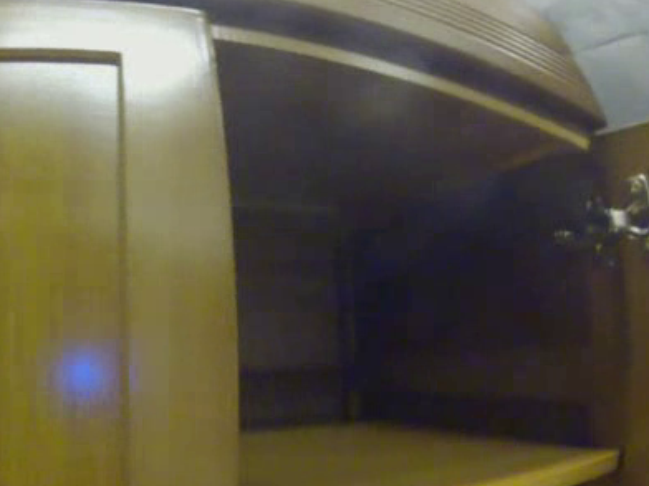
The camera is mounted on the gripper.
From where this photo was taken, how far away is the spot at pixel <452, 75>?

29.0 centimetres

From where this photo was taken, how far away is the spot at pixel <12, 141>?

14.2 centimetres

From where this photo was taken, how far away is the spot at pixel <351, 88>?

28.1 centimetres

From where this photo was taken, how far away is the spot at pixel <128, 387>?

14.1 centimetres

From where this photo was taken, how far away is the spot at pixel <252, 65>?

24.3 centimetres

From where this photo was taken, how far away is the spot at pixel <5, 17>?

15.2 centimetres

